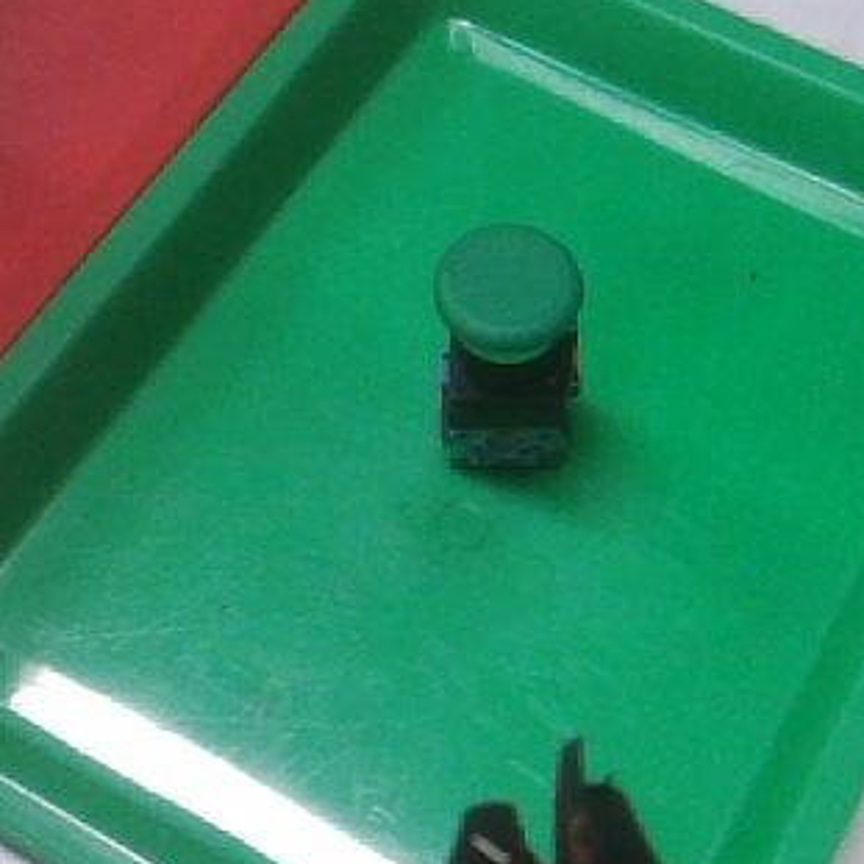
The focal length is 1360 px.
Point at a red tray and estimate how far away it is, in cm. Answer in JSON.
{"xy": [54, 37], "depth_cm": 46.2}
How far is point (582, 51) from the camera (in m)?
0.46
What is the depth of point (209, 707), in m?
0.36
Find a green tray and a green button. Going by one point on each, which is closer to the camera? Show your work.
Green tray: at (184, 618), depth: about 37.5 cm
Green button: at (507, 279), depth: about 33.8 cm
Depths: 33.8 < 37.5
Closer: green button
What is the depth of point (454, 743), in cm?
36.4
